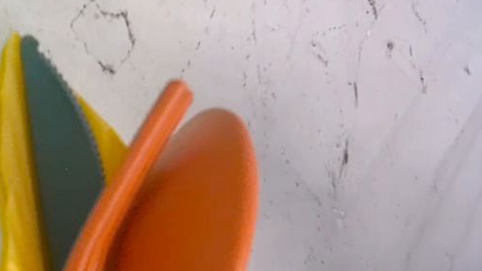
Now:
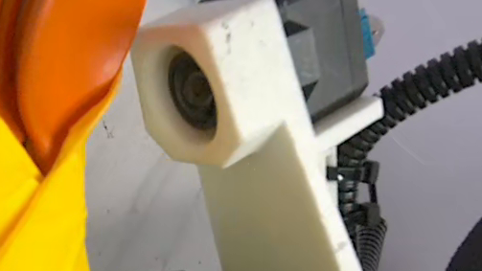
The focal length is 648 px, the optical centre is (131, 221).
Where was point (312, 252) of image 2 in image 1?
moved
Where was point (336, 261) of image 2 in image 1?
moved
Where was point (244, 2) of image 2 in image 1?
moved
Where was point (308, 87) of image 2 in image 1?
moved
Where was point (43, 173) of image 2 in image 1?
moved
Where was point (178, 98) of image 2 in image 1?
moved
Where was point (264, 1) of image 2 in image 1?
moved
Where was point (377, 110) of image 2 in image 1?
moved
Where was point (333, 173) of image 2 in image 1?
moved
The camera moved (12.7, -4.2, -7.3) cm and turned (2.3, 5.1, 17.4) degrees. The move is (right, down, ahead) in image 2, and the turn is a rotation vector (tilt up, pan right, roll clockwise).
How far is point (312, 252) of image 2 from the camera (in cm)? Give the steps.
In image 1: it moved, so can't triangulate
Depth by eye: about 15.3 cm
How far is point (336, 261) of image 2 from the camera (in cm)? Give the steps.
In image 1: it moved, so can't triangulate
Depth by eye: about 14.9 cm
